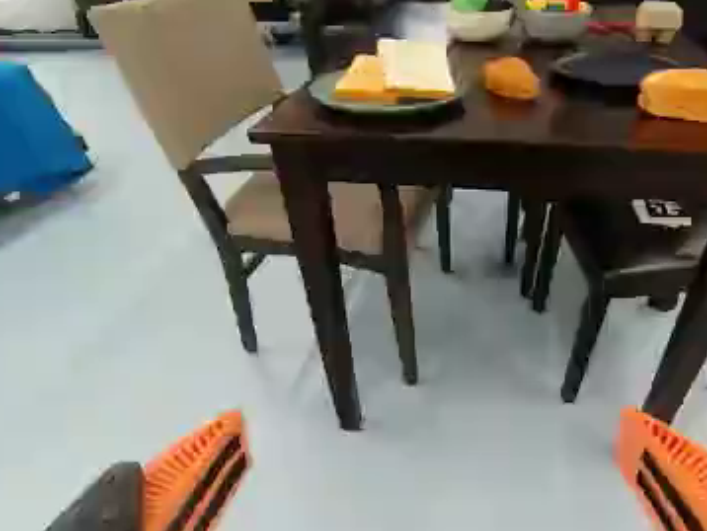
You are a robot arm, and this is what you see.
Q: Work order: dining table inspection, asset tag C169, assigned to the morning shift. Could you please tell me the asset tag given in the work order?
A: The asset tag in the work order is C169.
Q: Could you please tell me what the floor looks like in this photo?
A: Smooth and pale grey-blue
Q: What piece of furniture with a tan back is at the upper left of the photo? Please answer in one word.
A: Chair
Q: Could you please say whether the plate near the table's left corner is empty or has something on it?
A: It has flat yellow and orange slice-shaped items on it.
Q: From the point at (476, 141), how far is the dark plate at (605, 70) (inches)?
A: Best guess: 17.1 in.
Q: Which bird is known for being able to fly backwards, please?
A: The hummingbird
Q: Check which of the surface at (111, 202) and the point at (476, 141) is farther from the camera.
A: The surface at (111, 202) is further.
